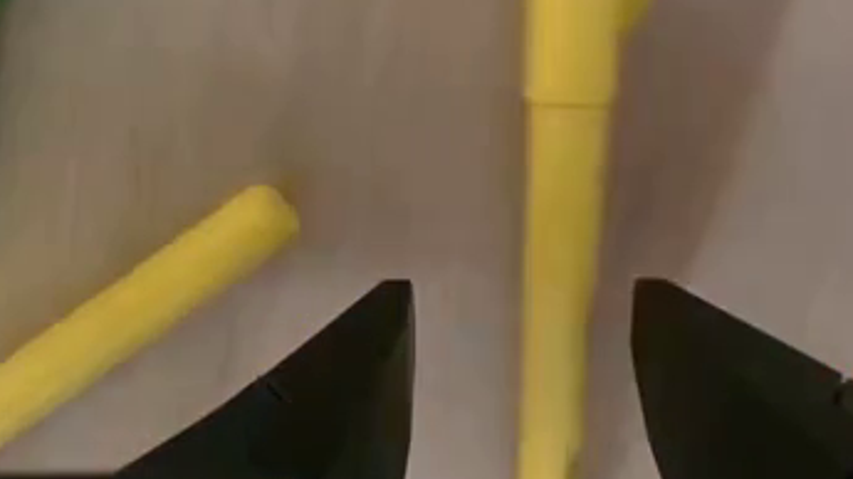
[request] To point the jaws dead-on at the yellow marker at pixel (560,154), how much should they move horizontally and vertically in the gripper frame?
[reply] right: 0.4 centimeters; up: 2.2 centimeters
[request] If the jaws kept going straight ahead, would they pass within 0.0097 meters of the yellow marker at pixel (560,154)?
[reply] no
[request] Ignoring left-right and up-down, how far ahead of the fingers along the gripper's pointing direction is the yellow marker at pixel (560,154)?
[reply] 0.8 centimeters
